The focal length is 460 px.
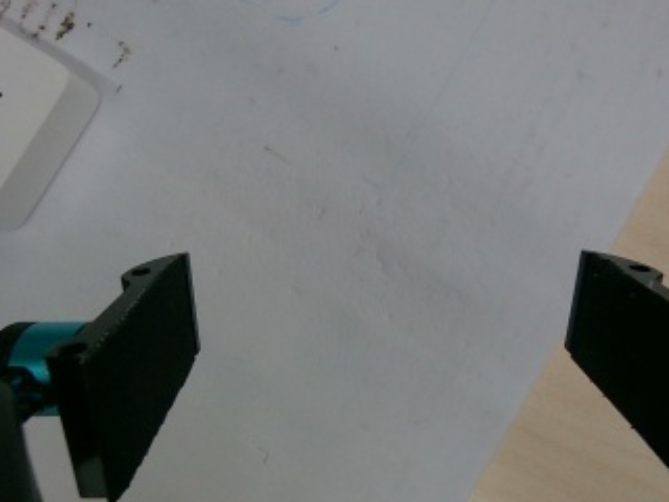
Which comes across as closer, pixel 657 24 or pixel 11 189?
pixel 11 189

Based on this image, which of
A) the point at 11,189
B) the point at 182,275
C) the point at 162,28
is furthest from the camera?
the point at 162,28

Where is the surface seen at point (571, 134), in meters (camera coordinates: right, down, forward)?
(0.128, -0.063, 0.245)

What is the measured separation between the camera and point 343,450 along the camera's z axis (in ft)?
0.76

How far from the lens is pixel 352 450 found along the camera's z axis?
23.3 cm

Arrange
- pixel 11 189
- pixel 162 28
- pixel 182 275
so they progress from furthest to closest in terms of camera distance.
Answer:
pixel 162 28 → pixel 11 189 → pixel 182 275

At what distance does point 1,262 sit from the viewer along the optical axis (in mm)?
232

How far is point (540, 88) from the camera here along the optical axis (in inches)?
9.67

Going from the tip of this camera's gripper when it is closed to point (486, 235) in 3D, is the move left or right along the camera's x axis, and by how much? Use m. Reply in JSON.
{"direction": "right", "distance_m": 0.071}

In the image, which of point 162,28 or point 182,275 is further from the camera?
point 162,28

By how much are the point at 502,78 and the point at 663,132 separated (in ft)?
0.31

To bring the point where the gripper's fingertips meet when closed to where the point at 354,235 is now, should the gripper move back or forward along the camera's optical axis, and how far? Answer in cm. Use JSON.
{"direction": "forward", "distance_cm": 12.5}

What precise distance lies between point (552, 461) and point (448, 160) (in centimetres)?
16.9

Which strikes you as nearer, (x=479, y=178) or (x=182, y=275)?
(x=182, y=275)

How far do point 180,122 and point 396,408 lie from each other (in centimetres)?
18.7

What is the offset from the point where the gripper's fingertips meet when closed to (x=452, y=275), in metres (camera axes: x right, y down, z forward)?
(0.053, 0.006, 0.126)

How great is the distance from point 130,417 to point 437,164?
203mm

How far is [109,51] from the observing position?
0.24 m

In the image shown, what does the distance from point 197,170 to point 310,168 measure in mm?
59

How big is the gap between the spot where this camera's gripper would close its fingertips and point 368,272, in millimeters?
125

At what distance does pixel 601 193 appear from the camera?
244 mm

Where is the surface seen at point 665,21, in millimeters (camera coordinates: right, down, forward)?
(184, -127, 250)

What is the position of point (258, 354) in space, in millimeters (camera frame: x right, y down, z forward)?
(-39, 53, 233)

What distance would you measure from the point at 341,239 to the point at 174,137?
103mm

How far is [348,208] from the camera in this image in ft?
0.78

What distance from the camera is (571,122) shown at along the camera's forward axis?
245 millimetres

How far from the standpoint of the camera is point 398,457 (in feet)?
0.77
